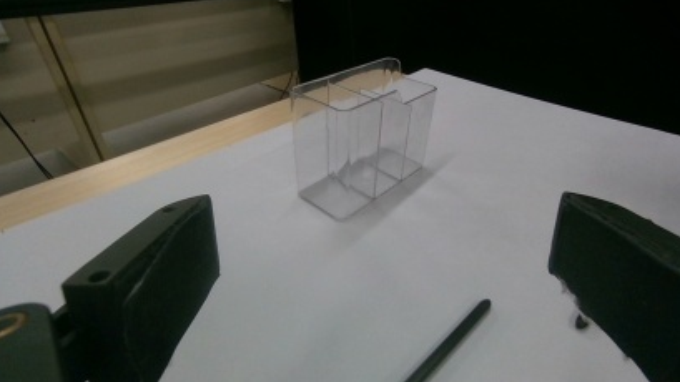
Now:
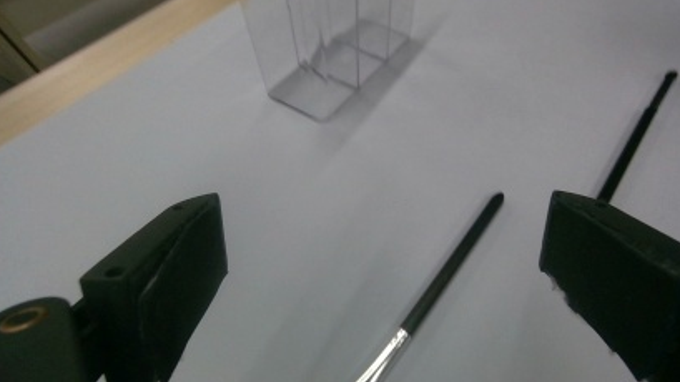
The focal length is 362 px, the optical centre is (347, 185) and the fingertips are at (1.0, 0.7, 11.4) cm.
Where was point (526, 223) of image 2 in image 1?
[510, 329]
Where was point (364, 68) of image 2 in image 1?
[381, 184]
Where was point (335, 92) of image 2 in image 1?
[354, 199]
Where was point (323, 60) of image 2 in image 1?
[347, 174]
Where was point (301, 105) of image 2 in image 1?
[324, 206]
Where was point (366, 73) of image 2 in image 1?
[382, 188]
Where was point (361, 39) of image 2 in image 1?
[381, 162]
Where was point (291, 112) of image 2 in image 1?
[315, 210]
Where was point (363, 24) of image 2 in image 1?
[383, 151]
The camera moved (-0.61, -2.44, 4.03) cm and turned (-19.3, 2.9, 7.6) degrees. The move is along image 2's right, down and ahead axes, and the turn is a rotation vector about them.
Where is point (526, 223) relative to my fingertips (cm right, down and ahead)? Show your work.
Match in image 1: (510, 329)
Lens distortion: small
Without the rotation = (510, 329) rotated by (19.3, -2.9, -7.6) degrees = (488, 180)
Shift in y = 180 - 223 = -43 px
Pixels from centre = 180 - 185 = -5 px
Depth = (focal length × move down - pixels from centre × move ahead) / shift = (362 × (-2.44) - (-5) × 4.03) / (-43) = (-883.28 - (-20.15)) / (-43) = -863.13 / (-43) = 20.1 cm
Right of the camera = (x - centre x) × depth / focal length = (526 - 347) × 20.1 / 362 = 9.9 cm
Down from the camera = (y - centre y) × depth / focal length = (223 - 185) × 20.1 / 362 = 2.1 cm
Offset = (right, down, depth) - fingertips = (9.9, 2.1, 20.1) - (1.0, 0.7, 11.4) = (8.9, 1.4, 8.7) cm
Between the fingers? no
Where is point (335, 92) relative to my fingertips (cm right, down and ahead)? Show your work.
Match in image 1: (354, 199)
Lens distortion: small, but the parallax is too slight for a reliable depth
Depth by eye ≈ 24.9 cm
Right of the camera = (x - centre x) × depth / focal length = (335 - 347) × 24.9 / 362 = -0.8 cm
Down from the camera = (y - centre y) × depth / focal length = (92 - 185) × 24.9 / 362 = -6.4 cm
Offset = (right, down, depth) - fingertips = (-0.8, -6.4, 24.9) - (1.0, 0.7, 11.4) = (-1.8, -7.1, 13.5) cm
Between the fingers? no
